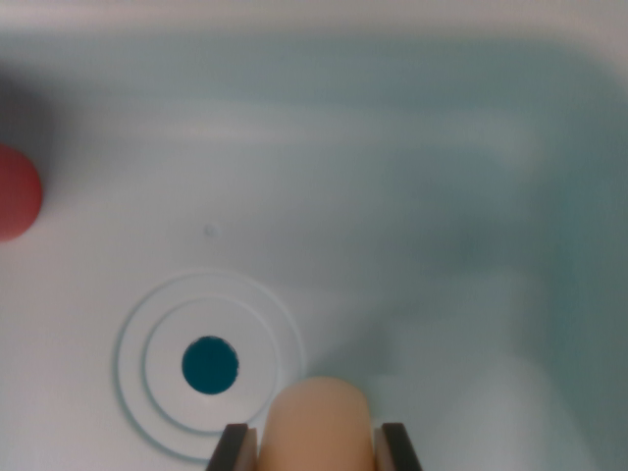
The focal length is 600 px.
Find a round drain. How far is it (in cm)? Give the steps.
Pixel: (210, 347)
Edge pixels: (126, 405), (286, 315)
Apparent span = sqrt((286 - 126)**2 + (405 - 315)**2) = 184 px
Real span ~ 5.8 cm
Distance = focal length * real span / apparent span = 600 * 5.8 / 184 = 18.9 cm
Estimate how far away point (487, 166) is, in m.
0.182
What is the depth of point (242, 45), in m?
0.131
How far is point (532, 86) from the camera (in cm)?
14.3
